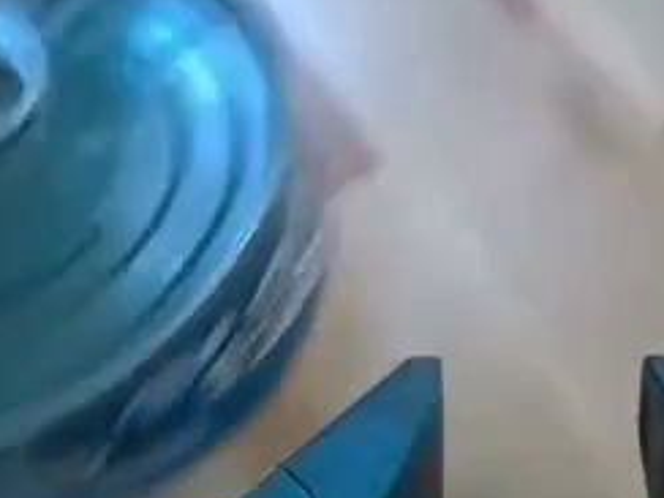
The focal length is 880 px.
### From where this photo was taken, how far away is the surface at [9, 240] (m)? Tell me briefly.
Its depth is about 0.113 meters.

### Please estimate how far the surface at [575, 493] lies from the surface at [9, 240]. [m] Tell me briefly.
About 0.080 meters apart.

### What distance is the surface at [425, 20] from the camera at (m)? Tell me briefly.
Roughly 0.170 meters.

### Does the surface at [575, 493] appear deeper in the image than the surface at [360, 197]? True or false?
False

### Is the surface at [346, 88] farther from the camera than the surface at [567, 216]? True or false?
True

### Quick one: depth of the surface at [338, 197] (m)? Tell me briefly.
The surface at [338, 197] sits about 0.152 meters away.

